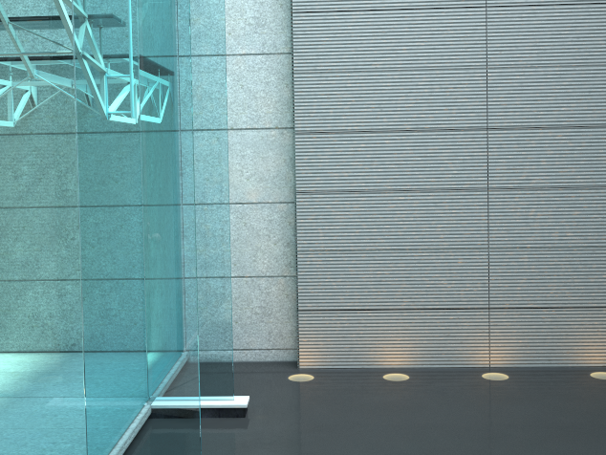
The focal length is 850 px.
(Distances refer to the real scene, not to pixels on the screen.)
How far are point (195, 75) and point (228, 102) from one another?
0.96 m

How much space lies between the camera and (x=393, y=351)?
176 inches

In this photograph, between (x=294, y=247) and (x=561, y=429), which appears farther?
(x=294, y=247)

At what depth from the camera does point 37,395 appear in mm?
2337

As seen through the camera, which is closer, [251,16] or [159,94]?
[159,94]

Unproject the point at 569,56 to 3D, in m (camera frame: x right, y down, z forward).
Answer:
(1.36, -0.87, 4.32)

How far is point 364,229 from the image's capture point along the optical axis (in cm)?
442

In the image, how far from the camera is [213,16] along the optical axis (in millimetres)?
3591

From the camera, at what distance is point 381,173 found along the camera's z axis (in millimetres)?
4390

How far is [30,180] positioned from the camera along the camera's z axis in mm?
2283

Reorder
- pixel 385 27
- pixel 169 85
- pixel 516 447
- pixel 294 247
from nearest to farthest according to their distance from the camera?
pixel 169 85 → pixel 516 447 → pixel 385 27 → pixel 294 247

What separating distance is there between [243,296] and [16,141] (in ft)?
8.46

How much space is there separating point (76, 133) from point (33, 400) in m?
0.87

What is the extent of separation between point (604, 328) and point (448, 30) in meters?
1.74

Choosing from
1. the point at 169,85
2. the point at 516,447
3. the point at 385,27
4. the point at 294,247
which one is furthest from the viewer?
the point at 294,247

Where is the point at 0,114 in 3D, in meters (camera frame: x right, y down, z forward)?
(-0.75, -0.28, 2.08)

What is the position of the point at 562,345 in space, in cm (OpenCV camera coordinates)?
(134, 61, 445)

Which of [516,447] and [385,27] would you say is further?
[385,27]

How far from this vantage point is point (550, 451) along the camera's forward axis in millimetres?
3227

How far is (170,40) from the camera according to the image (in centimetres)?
267

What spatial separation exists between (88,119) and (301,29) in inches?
74.6

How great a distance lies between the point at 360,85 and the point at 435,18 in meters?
0.51

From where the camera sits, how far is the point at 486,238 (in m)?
4.41
